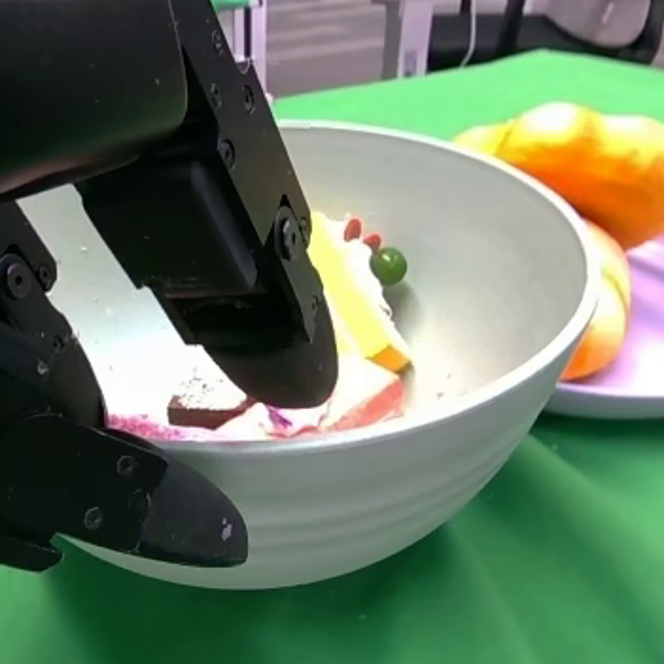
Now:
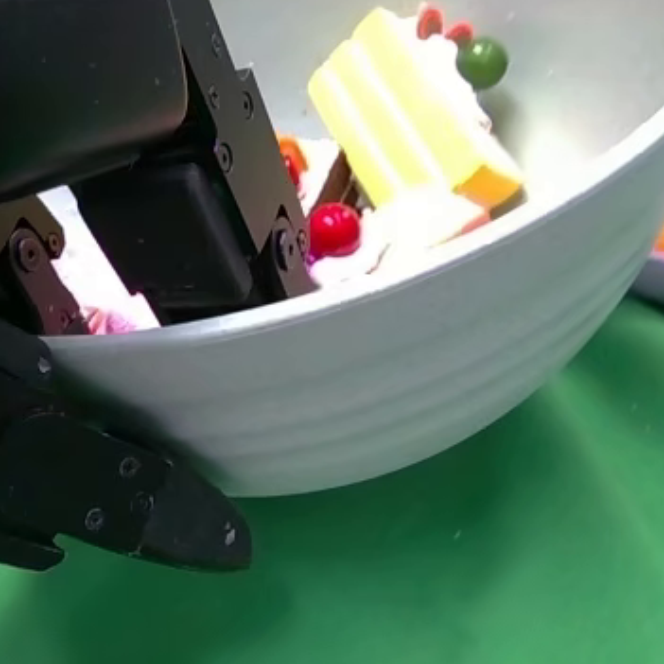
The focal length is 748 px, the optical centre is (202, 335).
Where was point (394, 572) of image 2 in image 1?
[319, 639]
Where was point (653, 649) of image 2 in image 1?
out of view
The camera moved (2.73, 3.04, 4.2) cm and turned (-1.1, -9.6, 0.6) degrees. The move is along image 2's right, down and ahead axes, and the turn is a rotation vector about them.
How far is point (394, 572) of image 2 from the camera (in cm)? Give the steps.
Match in image 1: (319, 639)
Lens distortion: small
Without the rotation = (319, 639) rotated by (1.1, 9.6, -0.6) degrees = (454, 633)
Shift in y = 633 - 572 = 61 px
Pixels from centre = 633 - 335 = 298 px
Depth = (focal length * move down - pixels from centre * move ahead) / shift = (748 * 3.04 - 298 * 4.2) / 61 = (2273.92 - 1251.6) / 61 = 1022.32 / 61 = 16.8 cm
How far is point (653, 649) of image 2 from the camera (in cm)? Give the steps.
Match in image 1: out of view, so can't triangulate
Estimated depth ~ 14.0 cm
